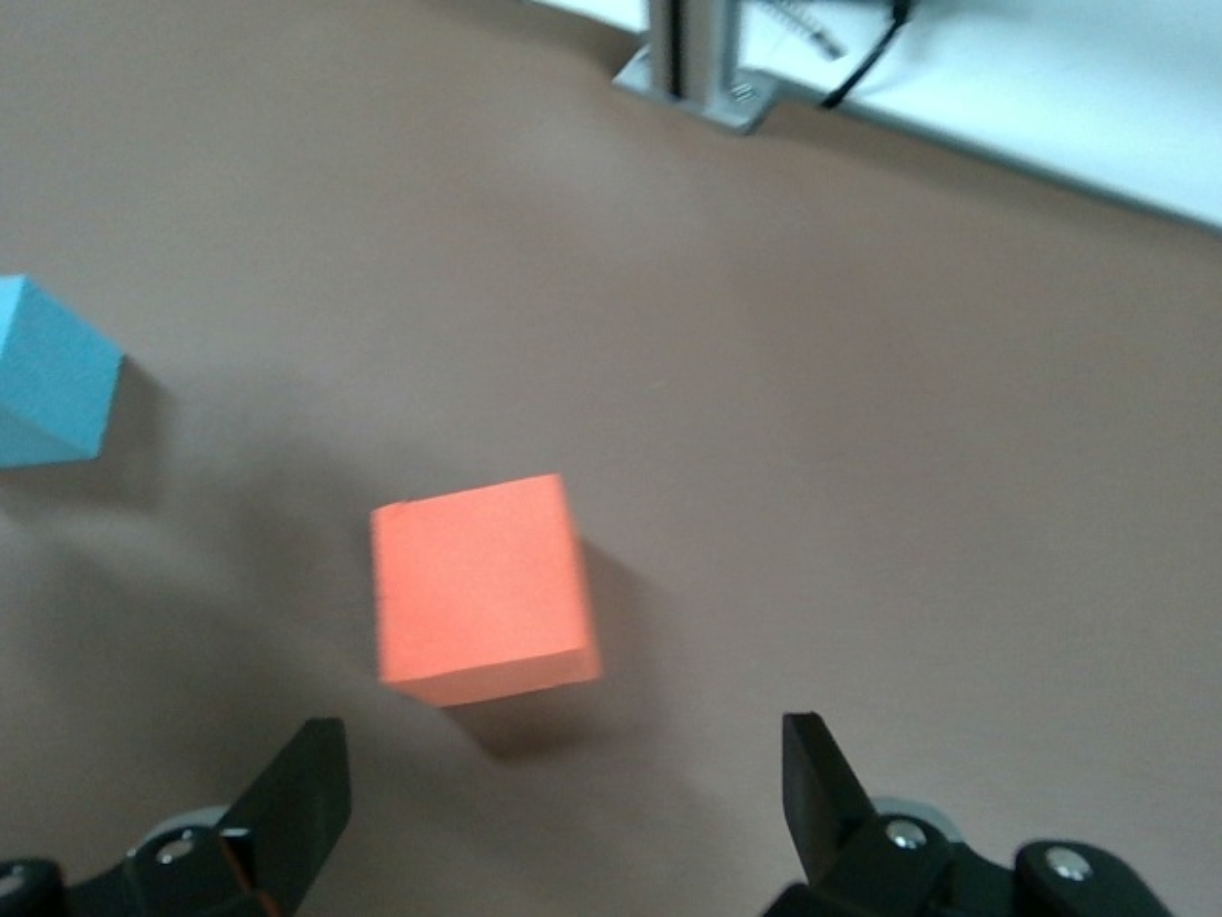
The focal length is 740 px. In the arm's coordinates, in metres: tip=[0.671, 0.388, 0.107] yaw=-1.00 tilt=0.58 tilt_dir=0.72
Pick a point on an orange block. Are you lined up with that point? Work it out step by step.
Orange block: at (478, 568)
Where the gripper would land: (613, 764)
Error right in the image ≈ -0.037 m
Error up in the image ≈ 0.055 m
Image right, in the arm's axes = (cos(yaw), sin(yaw)) = (cos(-1.00), sin(-1.00)) = (0.540, -0.841)
Image up, in the arm's axes = (-sin(yaw), cos(yaw)) = (0.841, 0.540)
Move = error right · image right + error up · image up = -0.037 · (0.540, -0.841) + 0.055 · (0.841, 0.540) = (0.026, 0.061) m
Goal = tip + move = (0.671, 0.388) + (0.026, 0.061) = (0.697, 0.449) m
Distance to move = √(0.026² + 0.061²) = 0.066 m
Lined up (within 0.02 m)? 0.066 ≥ 0.02, so no
